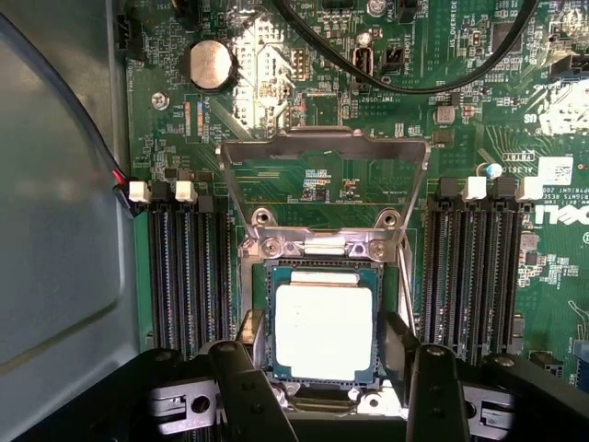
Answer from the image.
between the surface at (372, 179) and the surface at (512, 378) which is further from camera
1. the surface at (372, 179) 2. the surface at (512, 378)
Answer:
1
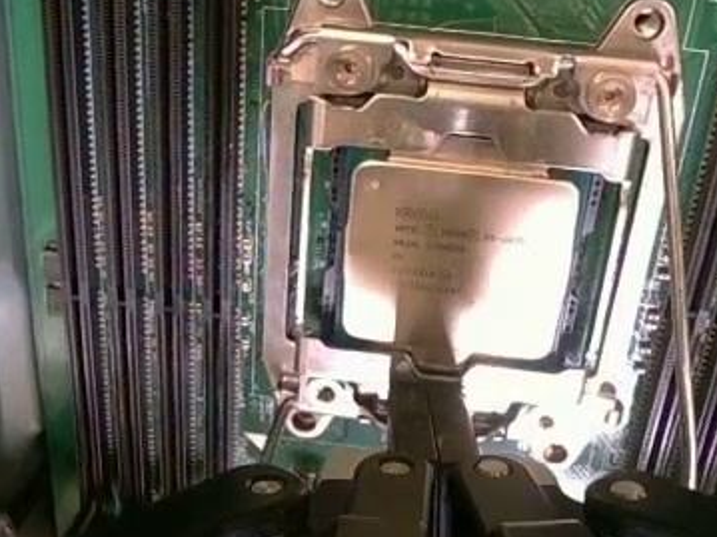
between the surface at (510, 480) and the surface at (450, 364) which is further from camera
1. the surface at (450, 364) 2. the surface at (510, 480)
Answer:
1
